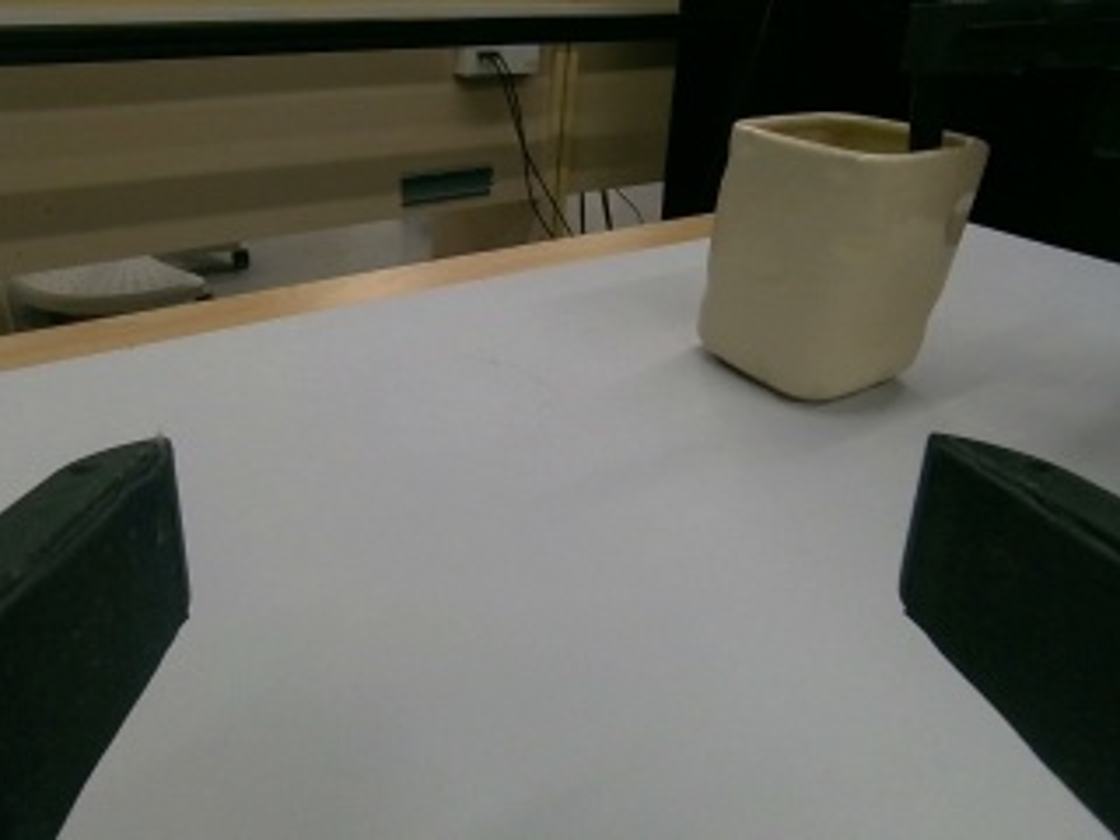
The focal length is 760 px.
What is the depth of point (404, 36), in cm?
109.0
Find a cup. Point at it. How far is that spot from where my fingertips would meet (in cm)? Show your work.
Where the fingertips would meet: at (527, 470), depth ≈ 11.4 cm
Cup: at (841, 215), depth ≈ 28.9 cm
Forward = object depth - fingertip depth = 28.9 - 11.4 = 17.5 cm
Right of the fingertips ≈ 13.5 cm
Down from the fingertips ≈ -8.6 cm
Total distance = √(forward² + right² + down²) = √(17.5² + 13.5² + (-8.6)²) = 23.7 cm
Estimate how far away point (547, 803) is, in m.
0.176
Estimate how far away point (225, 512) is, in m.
0.267
